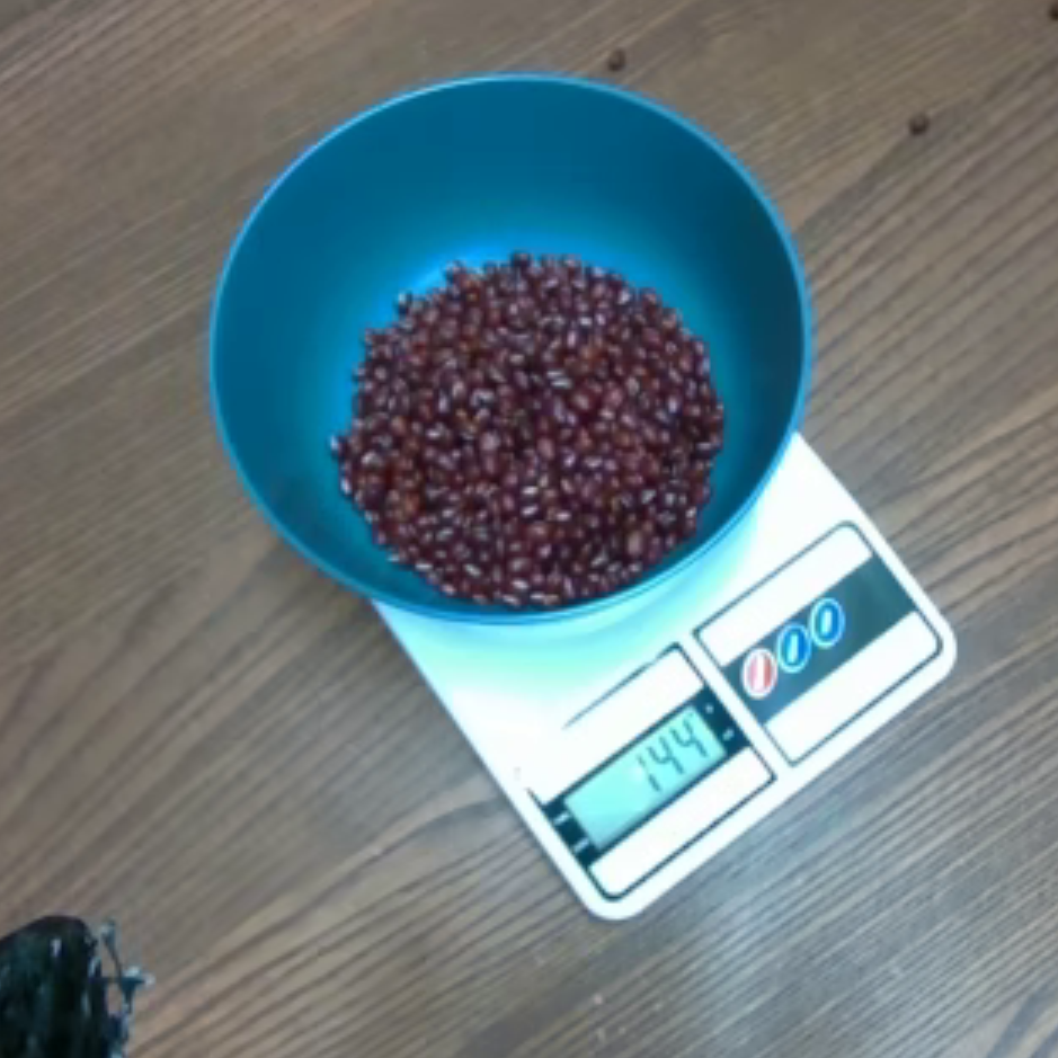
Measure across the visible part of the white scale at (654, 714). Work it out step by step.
Actual size ≈ 15.1 cm
Edge pixels: (491, 773), (863, 515)
Apparent size = √((863 − 491)² + (773 − 515)²) = 453 px
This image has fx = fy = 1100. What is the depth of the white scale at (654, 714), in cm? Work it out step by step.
Distance from the camera = focal length × actual size / apparent size = 1100 × 15.1 / 453 = 36.7 cm
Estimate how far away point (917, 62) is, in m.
0.449
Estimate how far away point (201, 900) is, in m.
0.361
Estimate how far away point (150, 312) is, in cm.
41.8
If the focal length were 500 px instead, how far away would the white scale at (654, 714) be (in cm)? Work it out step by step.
Distance from the camera = focal length × actual size / apparent size = 500 × 15.1 / 453 = 16.7 cm
